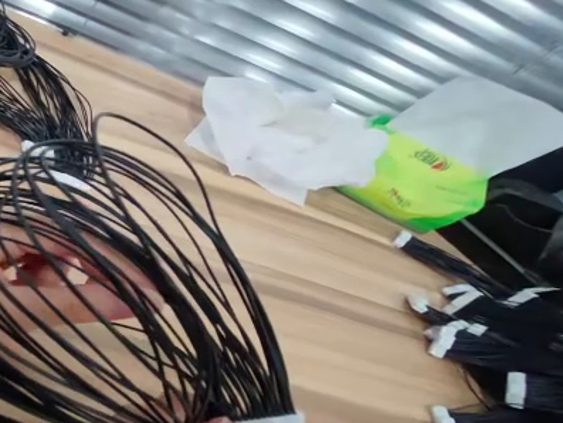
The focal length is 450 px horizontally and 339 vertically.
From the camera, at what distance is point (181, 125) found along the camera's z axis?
1.370ft

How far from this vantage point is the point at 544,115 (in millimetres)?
502

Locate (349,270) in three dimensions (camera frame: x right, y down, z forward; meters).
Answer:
(0.050, 0.065, 0.427)

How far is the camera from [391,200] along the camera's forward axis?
0.502 m

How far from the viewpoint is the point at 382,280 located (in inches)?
17.65

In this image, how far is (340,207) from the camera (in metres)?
0.491

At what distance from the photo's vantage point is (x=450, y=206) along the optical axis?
20.73 inches

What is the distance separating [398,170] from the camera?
0.516m

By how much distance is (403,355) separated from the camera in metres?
0.396

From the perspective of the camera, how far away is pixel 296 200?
1.454ft

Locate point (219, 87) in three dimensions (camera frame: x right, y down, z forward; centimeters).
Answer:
(-5.2, -14.0, 41.3)

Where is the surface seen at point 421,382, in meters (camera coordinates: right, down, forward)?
(0.094, 0.166, 0.389)
